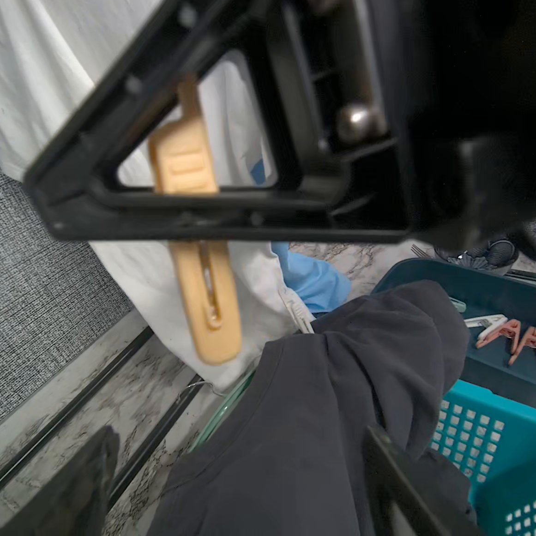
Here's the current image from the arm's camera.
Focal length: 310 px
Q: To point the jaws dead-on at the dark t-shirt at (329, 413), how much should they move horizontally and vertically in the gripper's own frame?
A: 9.3 cm right, then 16.2 cm down
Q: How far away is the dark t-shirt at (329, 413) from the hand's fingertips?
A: about 23.2 cm
